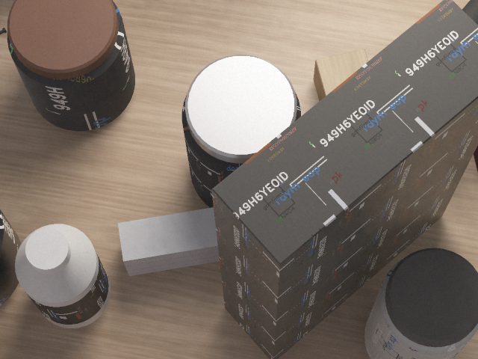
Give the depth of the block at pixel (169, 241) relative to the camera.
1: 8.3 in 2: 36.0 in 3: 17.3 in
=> 2
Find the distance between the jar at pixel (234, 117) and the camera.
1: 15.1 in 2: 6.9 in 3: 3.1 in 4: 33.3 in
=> 4
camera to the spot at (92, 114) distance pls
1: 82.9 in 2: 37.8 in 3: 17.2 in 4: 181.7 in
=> 2
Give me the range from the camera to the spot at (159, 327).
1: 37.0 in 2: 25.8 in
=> 1
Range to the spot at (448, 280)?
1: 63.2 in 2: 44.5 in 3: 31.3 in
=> 3
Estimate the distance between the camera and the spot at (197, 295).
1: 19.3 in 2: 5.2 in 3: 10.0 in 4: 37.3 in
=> 4
